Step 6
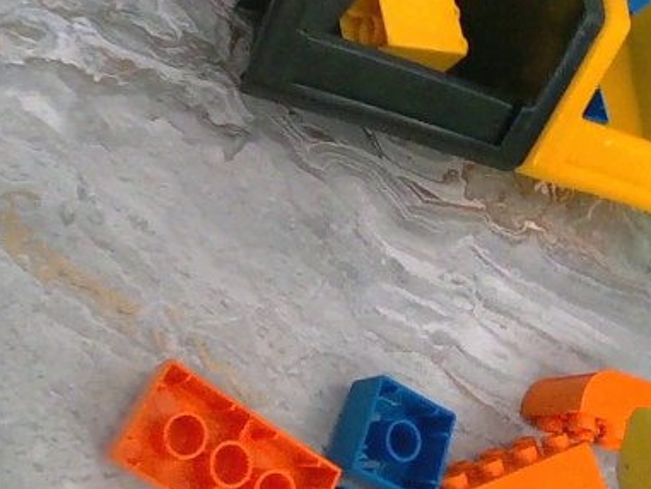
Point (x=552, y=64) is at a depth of 255 millimetres.
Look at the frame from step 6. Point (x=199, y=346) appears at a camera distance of 225 millimetres.
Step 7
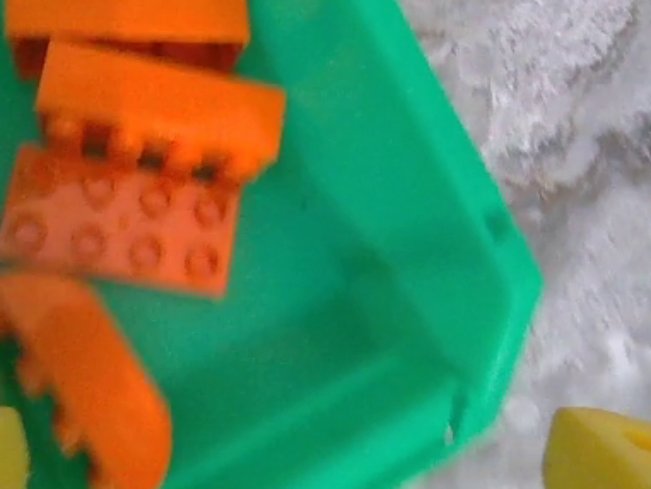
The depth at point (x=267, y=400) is 202 millimetres.
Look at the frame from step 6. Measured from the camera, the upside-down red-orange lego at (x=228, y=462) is 203 millimetres away.
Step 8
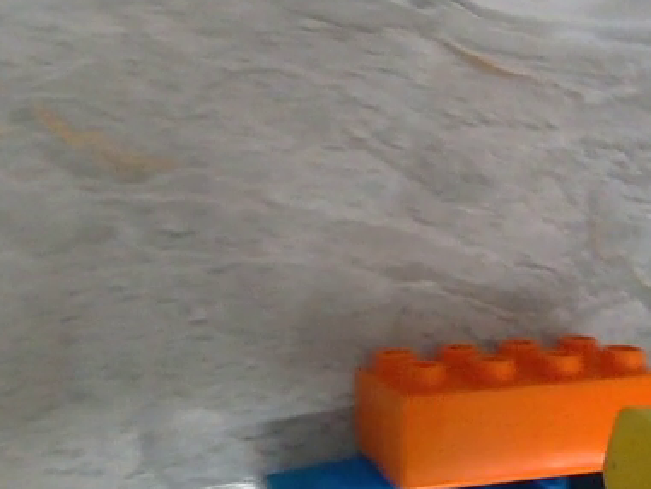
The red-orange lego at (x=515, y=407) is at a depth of 143 millimetres.
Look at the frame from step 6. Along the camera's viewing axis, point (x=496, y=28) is 292 millimetres out.
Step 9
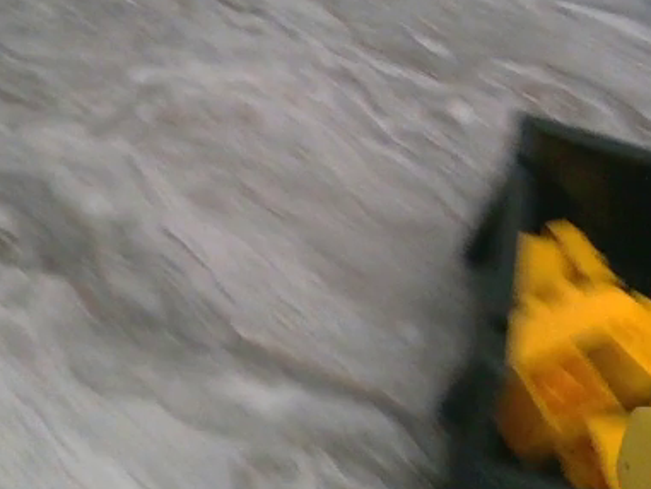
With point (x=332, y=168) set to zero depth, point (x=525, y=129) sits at -73 millimetres.
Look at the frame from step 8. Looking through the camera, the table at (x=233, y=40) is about 155 millimetres away.
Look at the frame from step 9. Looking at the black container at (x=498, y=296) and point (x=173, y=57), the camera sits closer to the black container at (x=498, y=296).
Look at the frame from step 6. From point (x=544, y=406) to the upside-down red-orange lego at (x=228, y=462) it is 131 millimetres.
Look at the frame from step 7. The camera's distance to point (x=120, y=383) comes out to 157 millimetres.
